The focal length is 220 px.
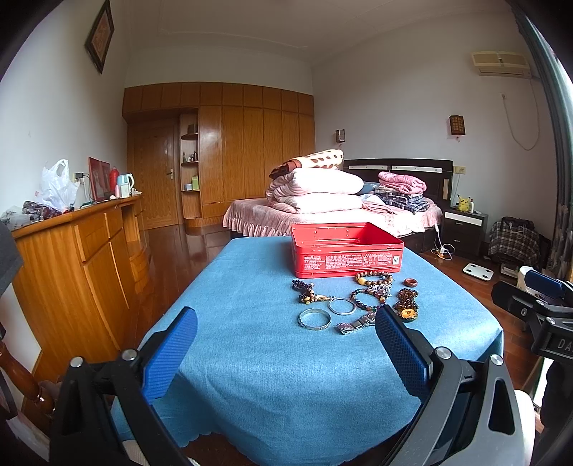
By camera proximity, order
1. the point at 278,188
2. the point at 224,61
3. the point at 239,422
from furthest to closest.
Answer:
the point at 224,61 → the point at 278,188 → the point at 239,422

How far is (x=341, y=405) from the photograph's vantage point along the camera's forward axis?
0.215m

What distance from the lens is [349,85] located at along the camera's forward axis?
9.753ft

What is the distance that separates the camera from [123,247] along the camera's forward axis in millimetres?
1097

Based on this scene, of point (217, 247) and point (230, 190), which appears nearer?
point (217, 247)

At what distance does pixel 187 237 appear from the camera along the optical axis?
297.1 cm

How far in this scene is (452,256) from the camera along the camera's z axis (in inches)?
71.17

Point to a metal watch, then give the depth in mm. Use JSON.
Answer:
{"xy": [356, 324], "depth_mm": 289}

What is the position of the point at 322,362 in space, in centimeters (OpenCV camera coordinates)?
(4.3, 14.0, 23.2)

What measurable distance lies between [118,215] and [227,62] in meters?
3.527

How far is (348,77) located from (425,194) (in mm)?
2461

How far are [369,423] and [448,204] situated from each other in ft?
8.848

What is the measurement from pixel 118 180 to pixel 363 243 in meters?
2.155

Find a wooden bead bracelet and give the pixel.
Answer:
[372, 277]

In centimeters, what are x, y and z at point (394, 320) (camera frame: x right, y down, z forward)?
(5.0, 3.6, 8.9)

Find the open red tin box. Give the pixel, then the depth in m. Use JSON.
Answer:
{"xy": [346, 251], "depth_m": 0.434}

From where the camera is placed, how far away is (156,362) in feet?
0.209

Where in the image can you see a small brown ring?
(411, 283)

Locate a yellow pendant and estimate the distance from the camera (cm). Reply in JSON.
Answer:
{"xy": [408, 313], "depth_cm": 29.4}

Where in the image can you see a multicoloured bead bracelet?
(369, 297)

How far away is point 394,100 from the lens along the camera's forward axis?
2.394 metres

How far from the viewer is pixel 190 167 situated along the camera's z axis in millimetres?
3329

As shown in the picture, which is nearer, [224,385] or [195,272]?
[224,385]
